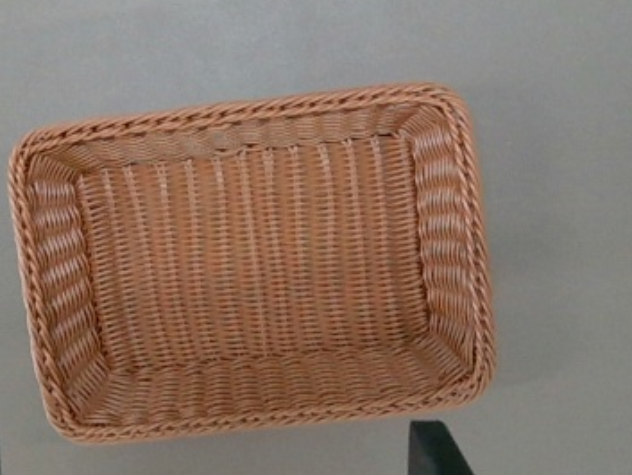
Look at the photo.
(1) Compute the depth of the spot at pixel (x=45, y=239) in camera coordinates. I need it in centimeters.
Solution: About 51.7 cm.
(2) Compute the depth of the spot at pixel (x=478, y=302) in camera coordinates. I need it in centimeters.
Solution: About 52.1 cm.
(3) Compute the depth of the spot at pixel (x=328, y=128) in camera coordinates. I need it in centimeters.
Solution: About 53.9 cm.
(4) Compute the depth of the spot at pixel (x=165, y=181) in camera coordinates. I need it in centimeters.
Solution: About 55.8 cm.
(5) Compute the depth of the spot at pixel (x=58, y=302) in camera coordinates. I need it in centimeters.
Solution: About 52.7 cm.
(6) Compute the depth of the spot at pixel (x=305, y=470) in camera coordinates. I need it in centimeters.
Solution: About 60.8 cm.
